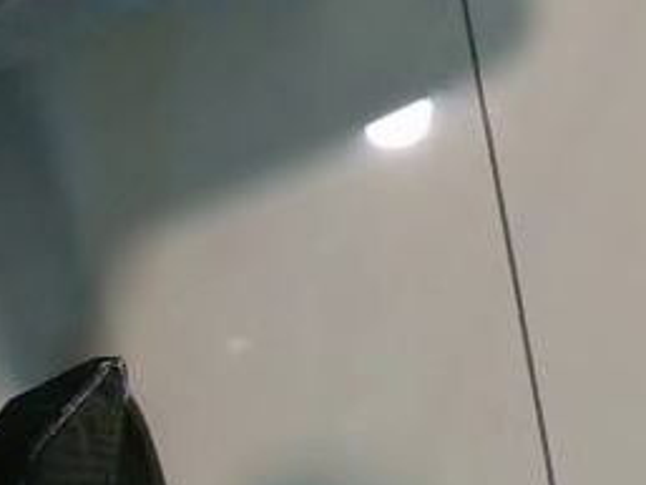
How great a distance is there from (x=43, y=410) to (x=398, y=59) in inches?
22.89

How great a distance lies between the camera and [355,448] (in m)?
0.643

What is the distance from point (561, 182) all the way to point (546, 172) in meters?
0.012

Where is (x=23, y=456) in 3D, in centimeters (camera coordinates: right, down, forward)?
(-2.6, 1.9, 8.9)

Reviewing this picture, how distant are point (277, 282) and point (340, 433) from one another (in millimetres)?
104

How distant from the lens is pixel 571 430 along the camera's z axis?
639 millimetres

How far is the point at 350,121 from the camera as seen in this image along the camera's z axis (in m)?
0.654

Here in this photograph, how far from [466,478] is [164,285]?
228 millimetres

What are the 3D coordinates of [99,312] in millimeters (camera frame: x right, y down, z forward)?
(-142, 45, 648)

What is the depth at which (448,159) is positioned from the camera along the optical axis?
65.0 cm

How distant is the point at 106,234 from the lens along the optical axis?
651 millimetres

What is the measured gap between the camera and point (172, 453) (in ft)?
2.113

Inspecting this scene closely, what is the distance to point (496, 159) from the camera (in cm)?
65.0

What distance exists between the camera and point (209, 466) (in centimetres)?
64.4

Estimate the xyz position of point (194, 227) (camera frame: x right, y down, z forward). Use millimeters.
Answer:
(-81, -9, 650)

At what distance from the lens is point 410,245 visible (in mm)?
646
